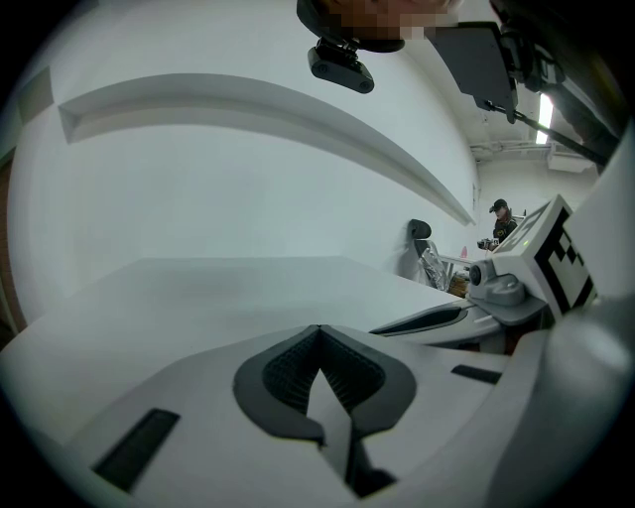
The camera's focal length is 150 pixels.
What's the range from the camera to the spot at [229, 146], in centimetres? Tell me briefly. -> Roughly 46.2 centimetres.
What distance is the spot at [267, 211] from the camera at, in centimetres? Tell me briefly. -> It's about 59.6 centimetres away.
Give me the difference in range between the spot at [437, 214] and the spot at [323, 236], the first being farther. (in centimetres) Tell me briefly. -> Something like 69.2 centimetres.
Find the difference in distance from the camera, the spot at [433, 243] versus the spot at [265, 219]. (in centimetres) Tell me briefly. -> It's 51.7 centimetres farther away.
In this picture, how far from the camera is the spot at [370, 204], in centimetres? Tell me briefly. -> 87.9 centimetres from the camera.
